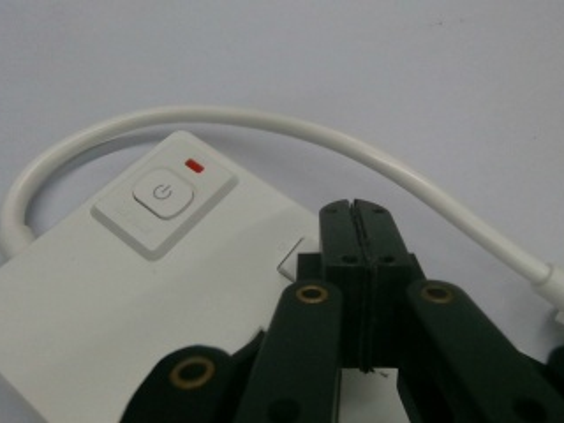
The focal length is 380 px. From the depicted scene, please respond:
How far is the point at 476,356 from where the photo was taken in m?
0.054

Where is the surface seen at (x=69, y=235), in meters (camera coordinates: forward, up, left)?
(0.118, -0.007, 0.063)

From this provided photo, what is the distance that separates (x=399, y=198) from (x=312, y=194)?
36 mm

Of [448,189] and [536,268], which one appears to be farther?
[448,189]

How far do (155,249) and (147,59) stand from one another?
0.407ft

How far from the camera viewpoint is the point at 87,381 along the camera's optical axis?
9.8 centimetres

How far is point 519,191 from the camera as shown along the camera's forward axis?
159 mm

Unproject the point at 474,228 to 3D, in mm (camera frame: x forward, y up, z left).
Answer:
(115, -5, -60)

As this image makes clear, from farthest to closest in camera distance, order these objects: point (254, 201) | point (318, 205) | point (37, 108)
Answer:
1. point (37, 108)
2. point (318, 205)
3. point (254, 201)

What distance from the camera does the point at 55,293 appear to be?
0.109 metres

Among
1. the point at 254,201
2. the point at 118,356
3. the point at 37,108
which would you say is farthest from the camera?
the point at 37,108

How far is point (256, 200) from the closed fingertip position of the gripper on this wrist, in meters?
0.032

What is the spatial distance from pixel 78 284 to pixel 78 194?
0.058 metres

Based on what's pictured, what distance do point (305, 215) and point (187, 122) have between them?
0.270 ft

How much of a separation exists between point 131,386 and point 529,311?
0.132 meters

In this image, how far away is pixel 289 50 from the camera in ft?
0.666

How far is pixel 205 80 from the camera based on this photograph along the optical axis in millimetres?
190

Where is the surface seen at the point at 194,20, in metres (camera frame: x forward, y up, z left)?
(0.214, 0.105, 0.048)

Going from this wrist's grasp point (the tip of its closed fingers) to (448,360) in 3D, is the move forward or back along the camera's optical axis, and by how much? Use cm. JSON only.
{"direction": "back", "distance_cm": 5.8}

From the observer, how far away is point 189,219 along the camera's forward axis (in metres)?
0.120

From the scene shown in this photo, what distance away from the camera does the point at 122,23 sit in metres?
0.211

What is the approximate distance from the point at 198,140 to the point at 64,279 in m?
0.061

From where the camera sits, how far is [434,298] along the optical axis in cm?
7.0

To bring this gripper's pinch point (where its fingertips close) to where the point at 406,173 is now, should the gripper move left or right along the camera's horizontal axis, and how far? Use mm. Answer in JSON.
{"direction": "right", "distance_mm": 21}

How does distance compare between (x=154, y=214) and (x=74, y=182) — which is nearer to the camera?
(x=154, y=214)

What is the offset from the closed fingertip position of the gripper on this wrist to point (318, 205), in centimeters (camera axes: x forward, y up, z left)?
(4.1, 1.0, 0.4)

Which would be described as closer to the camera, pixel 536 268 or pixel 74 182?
pixel 536 268
